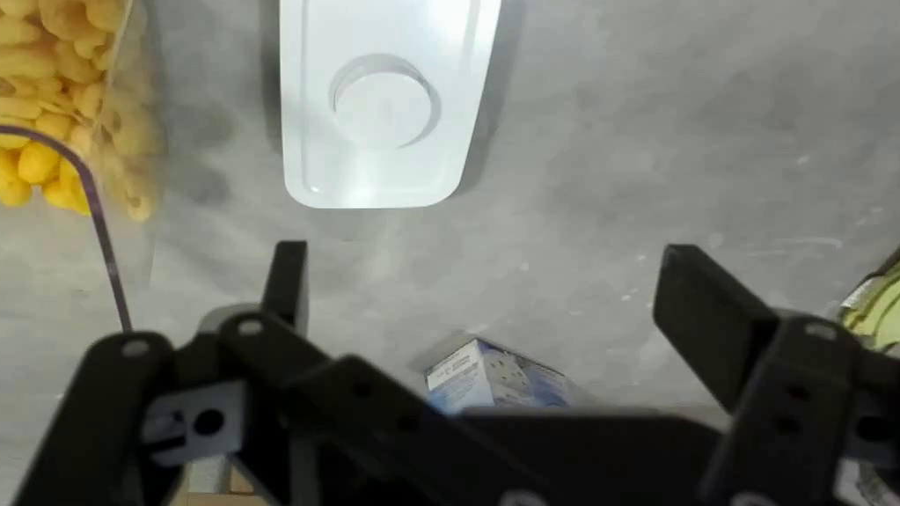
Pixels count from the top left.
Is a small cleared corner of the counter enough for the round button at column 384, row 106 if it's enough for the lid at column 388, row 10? yes
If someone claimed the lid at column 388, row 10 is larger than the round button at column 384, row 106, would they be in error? no
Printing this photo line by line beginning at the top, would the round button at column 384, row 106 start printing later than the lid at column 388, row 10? yes
